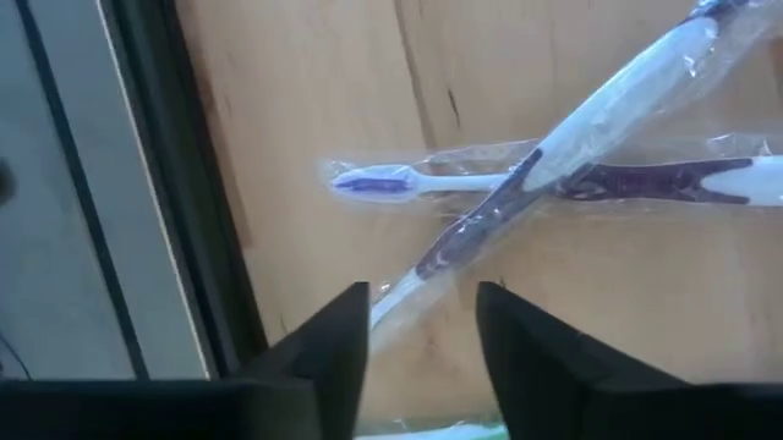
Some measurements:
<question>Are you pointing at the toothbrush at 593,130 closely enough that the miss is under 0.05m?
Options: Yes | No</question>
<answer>No</answer>
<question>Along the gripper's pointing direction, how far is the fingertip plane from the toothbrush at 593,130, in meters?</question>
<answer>0.019m</answer>
